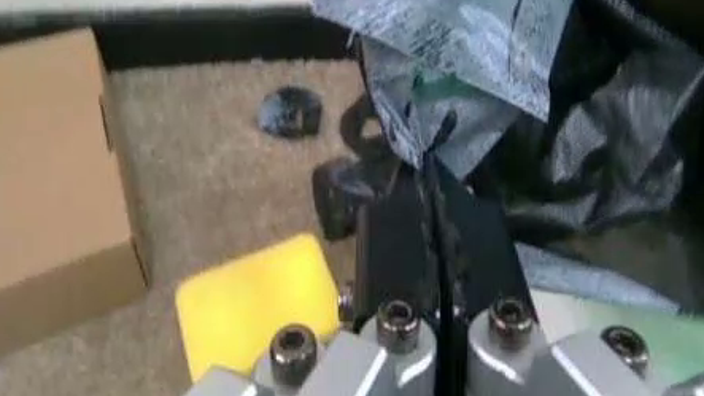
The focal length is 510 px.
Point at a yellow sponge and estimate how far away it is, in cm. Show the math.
Pixel: (261, 302)
Endpoints: (182, 338), (333, 280)
Apparent span = √((333 − 182)² + (338 − 280)²) = 162 px
Actual span ≈ 11.3 cm
Depth = focal length × actual span ÷ apparent span = 510 × 11.3 ÷ 162 = 35.6 cm
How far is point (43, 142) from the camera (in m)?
0.381
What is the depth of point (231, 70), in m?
0.522
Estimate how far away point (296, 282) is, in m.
0.389
